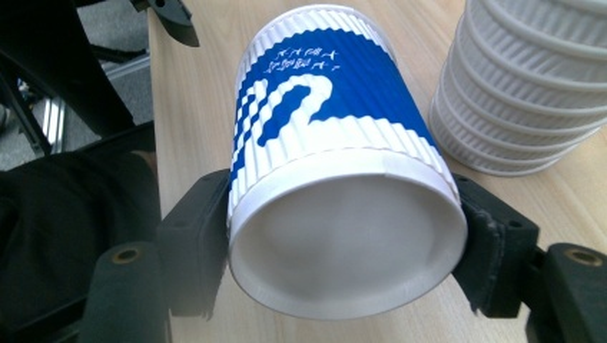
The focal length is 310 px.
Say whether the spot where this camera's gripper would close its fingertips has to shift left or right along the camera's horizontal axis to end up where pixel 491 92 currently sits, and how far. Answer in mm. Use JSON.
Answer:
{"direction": "right", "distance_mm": 71}

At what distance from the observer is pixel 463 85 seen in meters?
0.147

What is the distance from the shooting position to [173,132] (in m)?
0.228

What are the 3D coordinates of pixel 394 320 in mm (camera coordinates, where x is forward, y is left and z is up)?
(154, -46, -75)

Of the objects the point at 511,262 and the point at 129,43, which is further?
the point at 129,43

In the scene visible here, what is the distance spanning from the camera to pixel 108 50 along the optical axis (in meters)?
1.147

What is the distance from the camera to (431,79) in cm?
21.1

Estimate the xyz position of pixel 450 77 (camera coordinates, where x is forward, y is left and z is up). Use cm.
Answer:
(15.8, -7.5, 4.8)

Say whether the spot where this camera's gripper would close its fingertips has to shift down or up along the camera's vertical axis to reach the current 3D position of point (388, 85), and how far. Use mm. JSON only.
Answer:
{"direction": "up", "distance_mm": 28}

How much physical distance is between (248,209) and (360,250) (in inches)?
1.19

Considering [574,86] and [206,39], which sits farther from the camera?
[206,39]

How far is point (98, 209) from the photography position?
0.881 ft

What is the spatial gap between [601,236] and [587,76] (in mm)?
98

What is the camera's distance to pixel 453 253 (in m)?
0.075

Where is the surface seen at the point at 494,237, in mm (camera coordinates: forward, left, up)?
(67, -42, -15)

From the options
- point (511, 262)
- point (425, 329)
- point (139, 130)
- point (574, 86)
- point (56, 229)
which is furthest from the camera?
point (139, 130)

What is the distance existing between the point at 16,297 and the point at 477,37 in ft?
1.067

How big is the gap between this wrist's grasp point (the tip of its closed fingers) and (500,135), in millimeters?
95

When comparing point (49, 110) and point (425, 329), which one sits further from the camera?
point (49, 110)

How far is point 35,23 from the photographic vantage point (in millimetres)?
311

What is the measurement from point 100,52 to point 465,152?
133.8 centimetres

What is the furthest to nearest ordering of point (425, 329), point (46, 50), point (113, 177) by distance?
1. point (46, 50)
2. point (113, 177)
3. point (425, 329)

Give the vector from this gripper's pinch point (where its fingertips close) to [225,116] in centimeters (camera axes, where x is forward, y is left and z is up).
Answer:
(11.4, 6.5, 4.6)

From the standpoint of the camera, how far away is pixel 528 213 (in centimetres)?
16.5

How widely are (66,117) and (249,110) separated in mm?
1426

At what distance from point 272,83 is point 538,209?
6.52 inches

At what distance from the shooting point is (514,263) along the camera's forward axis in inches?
2.67
